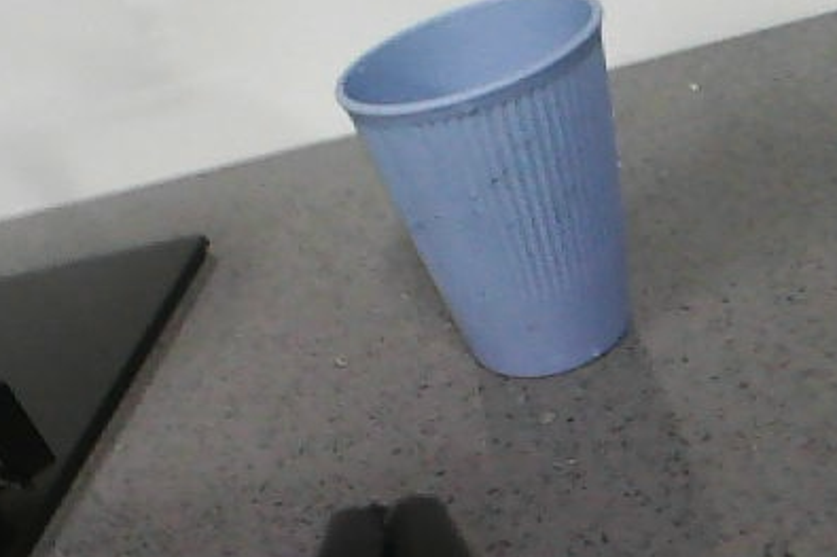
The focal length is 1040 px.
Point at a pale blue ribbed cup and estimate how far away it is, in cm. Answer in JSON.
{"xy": [479, 106], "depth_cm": 28.1}
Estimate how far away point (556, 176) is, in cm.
30.0
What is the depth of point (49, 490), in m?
0.369
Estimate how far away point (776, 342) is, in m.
0.324
